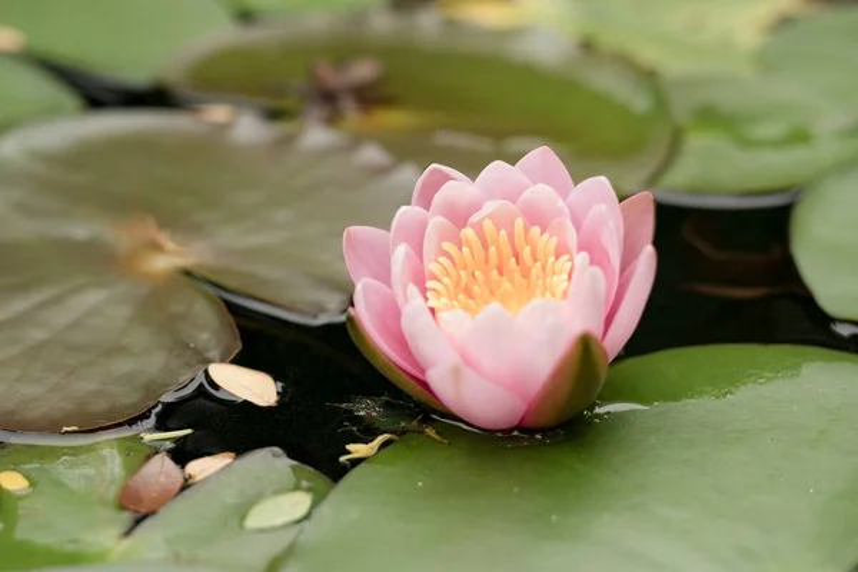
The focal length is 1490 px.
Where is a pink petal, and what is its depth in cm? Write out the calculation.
Pixel: (629, 301)
Endpoints: (608, 358), (651, 245)
Span in the image = √((651 - 608)² + (358 - 245)²) = 121 px
Real span ≈ 3.6 cm
Distance from the camera = focal length × real span / span in the image = 1490 × 3.6 / 121 = 44.3 cm
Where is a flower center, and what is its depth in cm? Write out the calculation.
Pixel: (498, 270)
Endpoints: (426, 282), (569, 259)
Span in the image = √((569 - 426)² + (282 - 259)²) = 145 px
Real span ≈ 4.3 cm
Distance from the camera = focal length × real span / span in the image = 1490 × 4.3 / 145 = 44.2 cm
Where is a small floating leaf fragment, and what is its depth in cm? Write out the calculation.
Pixel: (245, 383)
Endpoints: (209, 368), (276, 396)
Span in the image = √((276 - 209)² + (396 - 368)²) = 73 px
Real span ≈ 2.4 cm
Distance from the camera = focal length × real span / span in the image = 1490 × 2.4 / 73 = 49.0 cm
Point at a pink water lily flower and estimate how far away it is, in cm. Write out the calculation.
Pixel: (504, 291)
Endpoints: (352, 331), (652, 248)
Span in the image = √((652 - 352)² + (331 - 248)²) = 311 px
Real span ≈ 9.3 cm
Distance from the camera = focal length × real span / span in the image = 1490 × 9.3 / 311 = 44.6 cm
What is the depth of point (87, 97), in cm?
68.3
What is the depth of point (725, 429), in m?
0.44
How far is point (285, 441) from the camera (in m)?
0.46
